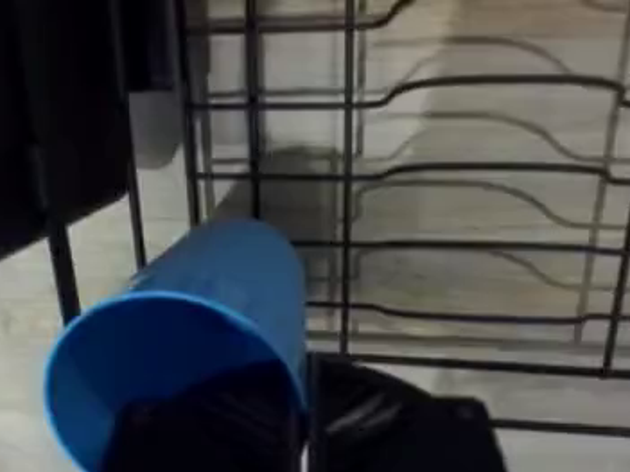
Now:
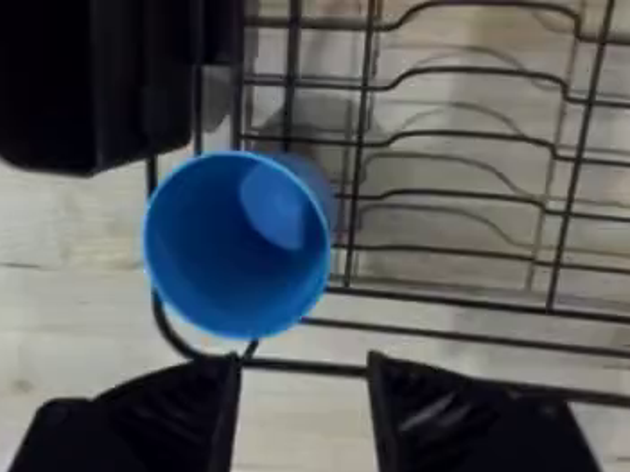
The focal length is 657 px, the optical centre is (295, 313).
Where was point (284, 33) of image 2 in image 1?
[241, 39]
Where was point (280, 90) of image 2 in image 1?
[242, 114]
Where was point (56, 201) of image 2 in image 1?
out of view
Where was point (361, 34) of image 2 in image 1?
[340, 34]
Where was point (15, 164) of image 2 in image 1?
out of view
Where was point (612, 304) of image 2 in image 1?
out of view
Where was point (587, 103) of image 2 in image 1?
out of view
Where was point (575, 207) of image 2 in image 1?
out of view
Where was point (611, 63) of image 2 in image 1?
out of view
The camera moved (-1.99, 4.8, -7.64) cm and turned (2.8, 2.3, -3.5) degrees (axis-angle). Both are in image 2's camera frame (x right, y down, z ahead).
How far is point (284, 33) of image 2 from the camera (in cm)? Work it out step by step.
Same point in image 1: (241, 39)
Lens distortion: small
Without the rotation = (241, 39) rotated by (-2.8, -2.3, 3.5) degrees = (231, 72)
Disparity in x = 231 - 284 = -53 px
Pixels from centre = 231 - 295 = -64 px
Depth = (focal length * move right - pixels from centre * move ahead) / disparity = (657 * (-1.99) - (-64) * (-7.64)) / (-53) = (-1307.43 - 488.96) / (-53) = -1796.39 / (-53) = 33.9 cm
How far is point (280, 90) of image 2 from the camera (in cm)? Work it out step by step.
Same point in image 1: (242, 114)
Lens distortion: small
Without the rotation = (242, 114) rotated by (-2.8, -2.3, 3.5) degrees = (227, 144)
Disparity in y = 144 - 90 = 54 px
Pixels from centre = 144 - 313 = -169 px
Depth = (focal length * move down - pixels from centre * move ahead) / disparity = (657 * 4.8 - (-169) * (-7.64)) / 54 = (3153.6 - 1291.16) / 54 = 1862.44 / 54 = 34.5 cm
